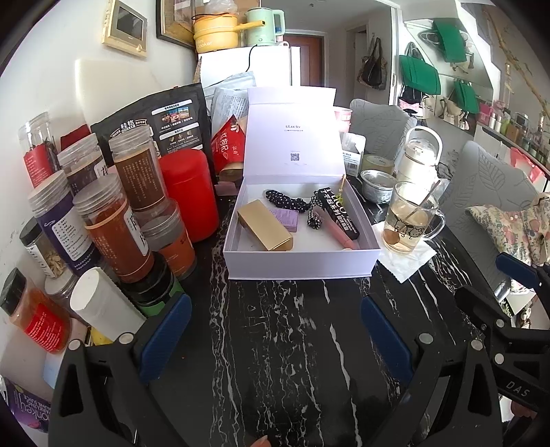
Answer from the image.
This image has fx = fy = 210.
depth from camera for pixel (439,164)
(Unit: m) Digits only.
1.500
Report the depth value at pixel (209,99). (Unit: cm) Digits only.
56.3
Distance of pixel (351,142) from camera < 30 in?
yep
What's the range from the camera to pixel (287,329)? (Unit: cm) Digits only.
25.0
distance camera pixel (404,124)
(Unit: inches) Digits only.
22.2
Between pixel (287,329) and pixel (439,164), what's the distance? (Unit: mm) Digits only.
2164
